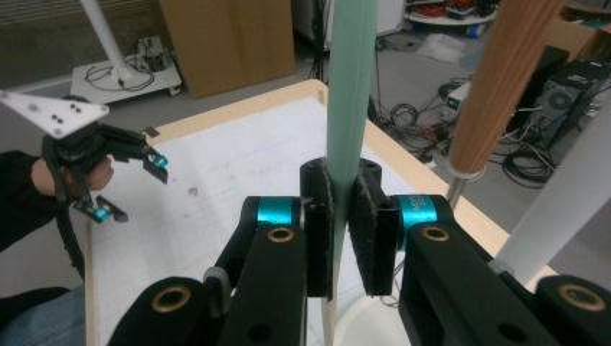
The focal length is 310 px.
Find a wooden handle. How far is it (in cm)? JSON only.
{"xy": [526, 16], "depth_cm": 9.8}
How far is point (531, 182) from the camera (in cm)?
140.0
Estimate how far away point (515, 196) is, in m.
1.349
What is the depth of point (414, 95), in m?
1.969
